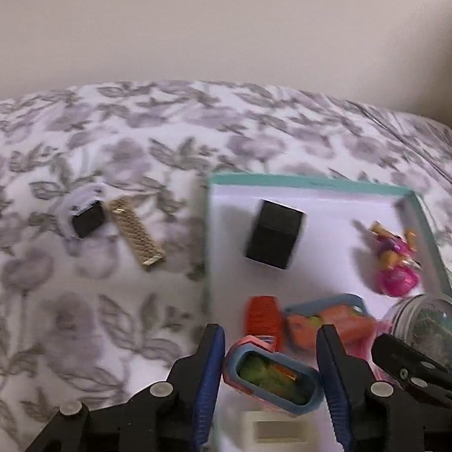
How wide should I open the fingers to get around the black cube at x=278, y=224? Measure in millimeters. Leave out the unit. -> 36
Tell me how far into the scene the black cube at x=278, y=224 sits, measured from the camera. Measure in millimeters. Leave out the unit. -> 235
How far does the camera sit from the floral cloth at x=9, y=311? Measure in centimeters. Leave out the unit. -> 20.1
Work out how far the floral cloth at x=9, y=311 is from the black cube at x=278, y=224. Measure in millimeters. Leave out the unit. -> 260
